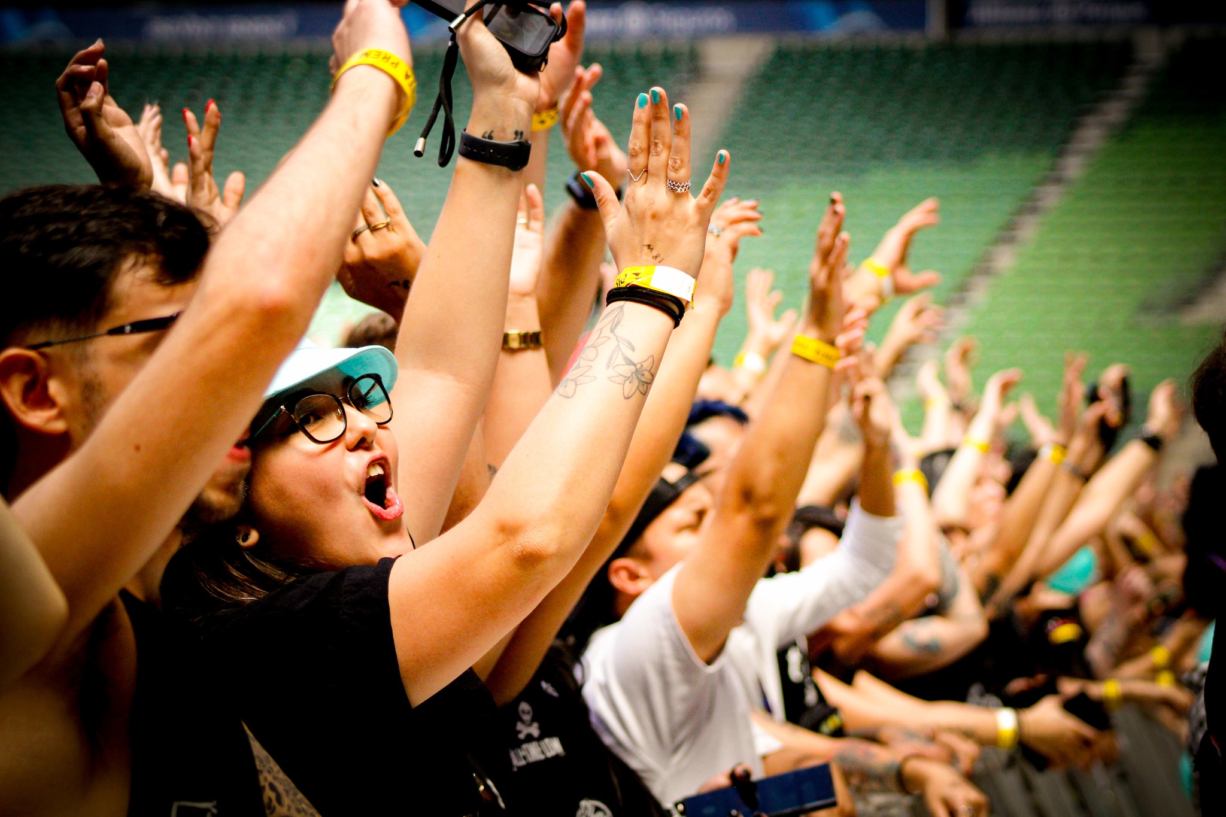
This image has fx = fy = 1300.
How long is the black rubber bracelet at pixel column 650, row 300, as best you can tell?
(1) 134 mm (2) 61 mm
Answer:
2
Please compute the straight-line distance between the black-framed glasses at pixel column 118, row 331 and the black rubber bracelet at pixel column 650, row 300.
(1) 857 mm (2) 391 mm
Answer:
2
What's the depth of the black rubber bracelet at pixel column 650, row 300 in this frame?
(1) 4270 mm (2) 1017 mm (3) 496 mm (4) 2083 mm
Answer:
2
